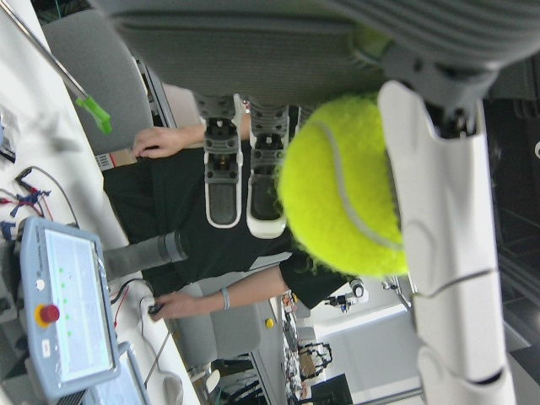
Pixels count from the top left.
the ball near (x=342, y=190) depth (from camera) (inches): 6
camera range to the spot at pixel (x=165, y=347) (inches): 51
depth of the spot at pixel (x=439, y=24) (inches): 3
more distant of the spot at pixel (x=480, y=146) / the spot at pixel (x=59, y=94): spot at pixel (x=59, y=94)
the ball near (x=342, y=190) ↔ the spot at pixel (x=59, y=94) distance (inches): 47
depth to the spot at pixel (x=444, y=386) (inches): 5
